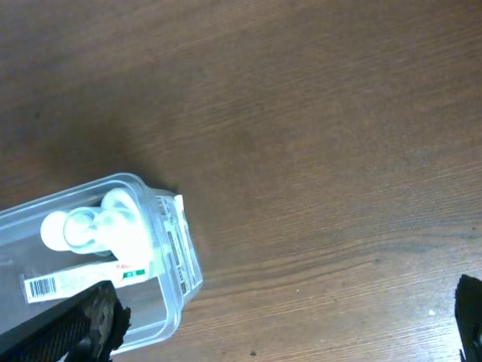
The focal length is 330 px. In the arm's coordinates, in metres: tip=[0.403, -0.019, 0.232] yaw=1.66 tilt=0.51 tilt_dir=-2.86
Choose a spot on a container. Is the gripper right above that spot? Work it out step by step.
Container: pixel (3, 255)
Where the gripper would land: (300, 230)
Error right in the image ≈ -0.340 m
Error up in the image ≈ -0.034 m
Image right, in the arm's axes = (cos(yaw), sin(yaw)) = (cos(1.66), sin(1.66)) = (-0.089, 0.996)
Image up, in the arm's axes = (-sin(yaw), cos(yaw)) = (-0.996, -0.089)
Move = error right × image right + error up × image up = -0.340 × (-0.089, 0.996) + (-0.034) × (-0.996, -0.089) = (0.064, -0.336) m
New position = tip + move = (0.403, -0.019) + (0.064, -0.336) = (0.467, -0.355) m
Length of the move = √(0.064² + (-0.336)²) = 0.342 m
Lined up (within 0.02 m)? 0.342 ≥ 0.02, so no
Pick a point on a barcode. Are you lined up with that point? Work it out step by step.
Barcode: pixel (43, 286)
Where the gripper would land: (300, 230)
Error right in the image ≈ -0.239 m
Error up in the image ≈ -0.051 m
Image right, in the arm's axes = (cos(yaw), sin(yaw)) = (cos(1.66), sin(1.66)) = (-0.089, 0.996)
Image up, in the arm's axes = (-sin(yaw), cos(yaw)) = (-0.996, -0.089)
Move = error right × image right + error up × image up = -0.239 × (-0.089, 0.996) + (-0.051) × (-0.996, -0.089) = (0.072, -0.234) m
New position = tip + move = (0.403, -0.019) + (0.072, -0.234) = (0.475, -0.253) m
Length of the move = √(0.072² + (-0.234)²) = 0.245 m
Lined up (within 0.02 m)? 0.245 ≥ 0.02, so no
